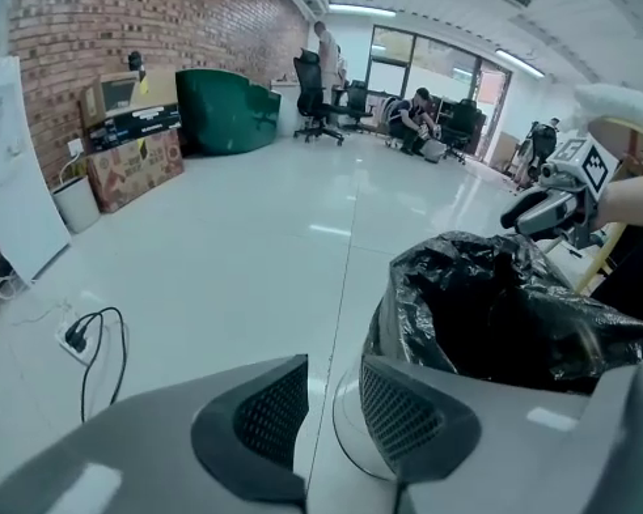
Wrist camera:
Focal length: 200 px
the point at (401,102) farther than the point at (379,170) by ... 0.67 metres.
the point at (407,140) depth (from camera) ... 2.35 metres.
camera-to-point at (287,132) distance ... 2.29 metres.
range to the point at (333,317) ... 0.45 metres.
the point at (316,169) depth estimate ... 1.32 metres.
the point at (290,175) distance from viewpoint ... 1.17 metres.
